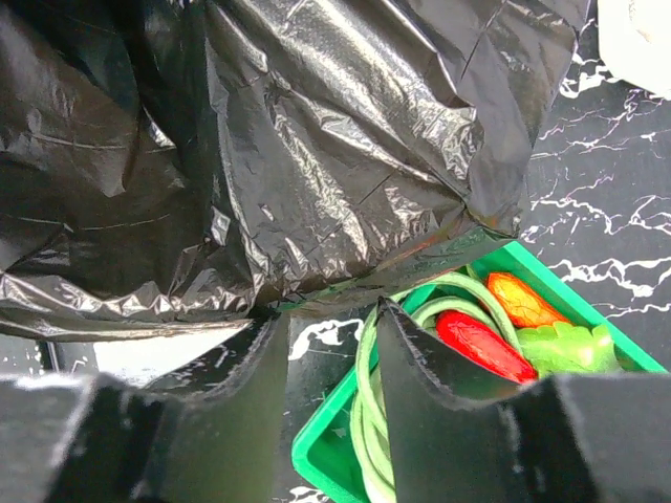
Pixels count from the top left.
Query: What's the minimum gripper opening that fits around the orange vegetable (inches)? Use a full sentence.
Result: The orange vegetable measures 1.2 inches across.
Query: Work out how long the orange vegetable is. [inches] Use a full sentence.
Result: Measured end to end, the orange vegetable is approximately 2.4 inches.
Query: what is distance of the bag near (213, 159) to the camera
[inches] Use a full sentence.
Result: The depth of the bag near (213, 159) is 4.3 inches.
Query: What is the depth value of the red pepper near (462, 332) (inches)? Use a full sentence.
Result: The z-distance from the camera to the red pepper near (462, 332) is 13.0 inches.
